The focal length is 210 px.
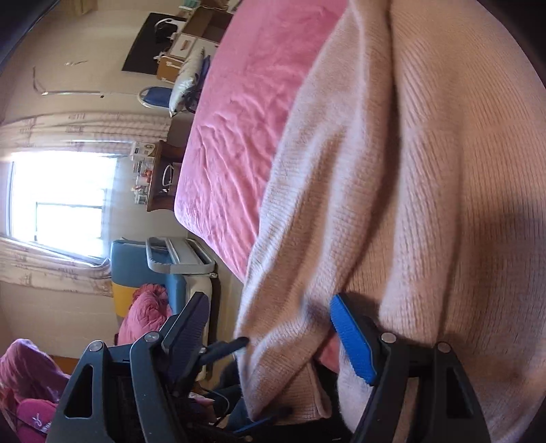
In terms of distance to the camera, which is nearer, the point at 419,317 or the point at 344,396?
the point at 419,317

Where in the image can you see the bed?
(238,102)

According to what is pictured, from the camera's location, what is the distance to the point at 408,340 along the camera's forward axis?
6.5cm

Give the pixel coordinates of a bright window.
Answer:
(61, 197)

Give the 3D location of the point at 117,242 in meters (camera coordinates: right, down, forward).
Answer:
(-1.335, 0.029, 1.498)

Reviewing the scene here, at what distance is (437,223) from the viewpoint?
6.2 cm

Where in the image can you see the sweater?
[426,170]

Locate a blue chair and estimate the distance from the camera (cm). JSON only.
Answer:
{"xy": [136, 266], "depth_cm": 155.8}

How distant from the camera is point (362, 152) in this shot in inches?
3.47

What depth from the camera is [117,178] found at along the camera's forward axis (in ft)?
4.733

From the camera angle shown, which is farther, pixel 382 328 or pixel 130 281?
pixel 130 281

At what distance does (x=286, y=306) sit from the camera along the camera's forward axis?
0.412ft

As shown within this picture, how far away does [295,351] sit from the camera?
0.114 meters

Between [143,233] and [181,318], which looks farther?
[143,233]

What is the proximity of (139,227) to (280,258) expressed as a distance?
197.5 centimetres

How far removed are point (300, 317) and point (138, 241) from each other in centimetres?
200.9

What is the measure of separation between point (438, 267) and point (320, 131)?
9.8 centimetres

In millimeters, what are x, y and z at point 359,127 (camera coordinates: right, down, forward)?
(46, -57, 88)

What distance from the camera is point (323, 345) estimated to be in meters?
0.117

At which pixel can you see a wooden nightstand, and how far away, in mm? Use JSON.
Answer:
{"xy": [154, 177], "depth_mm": 1303}

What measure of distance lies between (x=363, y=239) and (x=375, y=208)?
0.054ft

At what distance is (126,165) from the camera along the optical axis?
56.73 inches
